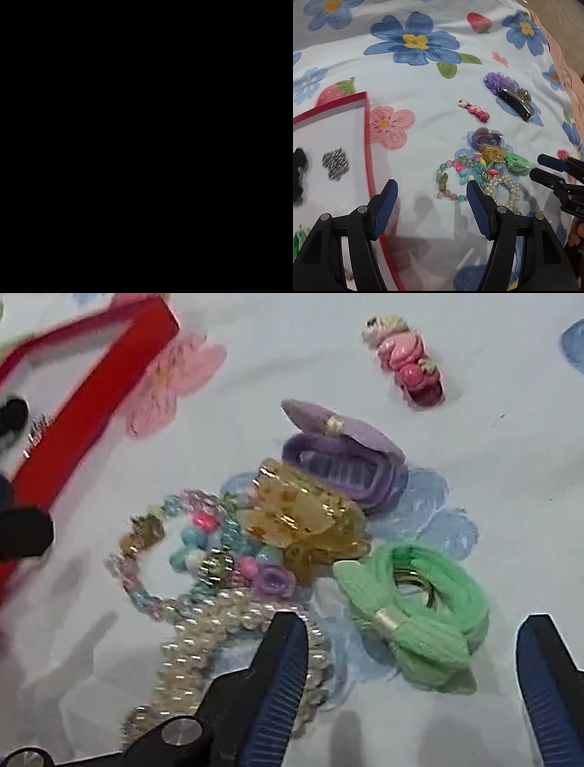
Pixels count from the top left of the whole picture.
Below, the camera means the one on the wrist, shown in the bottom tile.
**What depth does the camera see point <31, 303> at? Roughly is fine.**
20 inches

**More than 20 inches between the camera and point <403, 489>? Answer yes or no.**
no

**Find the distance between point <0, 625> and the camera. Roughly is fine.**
10 inches

